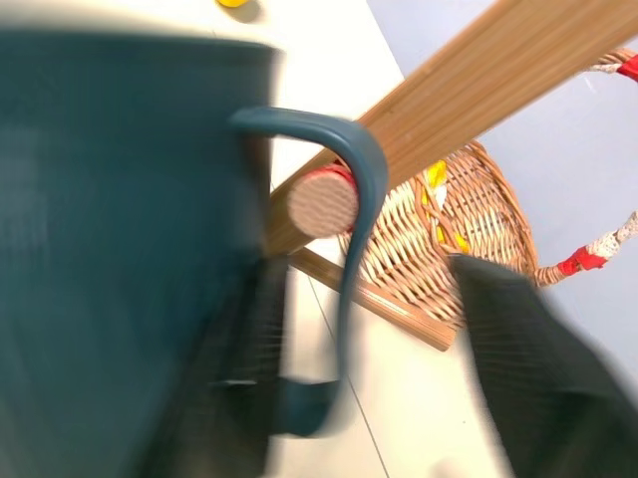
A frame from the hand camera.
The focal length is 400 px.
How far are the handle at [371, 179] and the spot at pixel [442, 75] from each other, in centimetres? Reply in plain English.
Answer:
approx 3.3 centimeters
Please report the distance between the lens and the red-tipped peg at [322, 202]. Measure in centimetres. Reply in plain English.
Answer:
Roughly 8.6 centimeters from the viewpoint.
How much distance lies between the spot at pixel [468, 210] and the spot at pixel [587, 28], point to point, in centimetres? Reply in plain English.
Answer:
It's about 31.6 centimeters.
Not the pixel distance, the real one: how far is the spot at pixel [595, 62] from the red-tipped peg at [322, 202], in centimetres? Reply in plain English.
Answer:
Around 6.5 centimeters.
